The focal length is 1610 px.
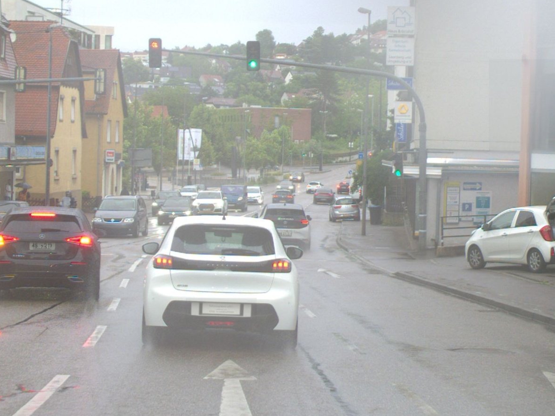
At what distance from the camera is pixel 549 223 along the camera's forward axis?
3583 cm

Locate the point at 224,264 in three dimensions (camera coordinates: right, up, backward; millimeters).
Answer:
(-537, -569, -16421)

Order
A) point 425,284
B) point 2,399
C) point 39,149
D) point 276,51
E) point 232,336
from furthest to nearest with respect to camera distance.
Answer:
point 39,149 → point 276,51 → point 425,284 → point 232,336 → point 2,399

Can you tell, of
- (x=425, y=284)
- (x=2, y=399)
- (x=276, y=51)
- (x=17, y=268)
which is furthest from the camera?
(x=276, y=51)

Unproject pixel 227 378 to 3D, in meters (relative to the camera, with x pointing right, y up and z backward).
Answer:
(-0.44, -1.51, -14.32)

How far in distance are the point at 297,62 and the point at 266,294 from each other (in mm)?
37515

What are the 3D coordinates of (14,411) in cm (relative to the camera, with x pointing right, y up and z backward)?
(-192, -147, -1173)

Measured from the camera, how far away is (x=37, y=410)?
38.2 ft

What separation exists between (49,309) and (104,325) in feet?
8.86

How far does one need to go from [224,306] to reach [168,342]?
677 mm

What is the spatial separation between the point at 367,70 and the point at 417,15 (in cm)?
840

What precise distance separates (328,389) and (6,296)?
1145 centimetres

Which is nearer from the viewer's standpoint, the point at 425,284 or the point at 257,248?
the point at 257,248

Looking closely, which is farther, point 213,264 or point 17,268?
point 17,268

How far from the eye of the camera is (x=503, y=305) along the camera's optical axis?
1081 inches

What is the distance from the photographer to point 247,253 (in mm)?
16571

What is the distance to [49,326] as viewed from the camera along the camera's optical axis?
1974cm

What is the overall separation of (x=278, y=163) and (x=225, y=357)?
6.68ft

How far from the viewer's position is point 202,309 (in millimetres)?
16371

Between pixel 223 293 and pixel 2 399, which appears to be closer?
pixel 2 399

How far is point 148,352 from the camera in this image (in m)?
16.4

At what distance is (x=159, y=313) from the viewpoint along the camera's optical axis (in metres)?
16.5

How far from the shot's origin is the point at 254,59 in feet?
176
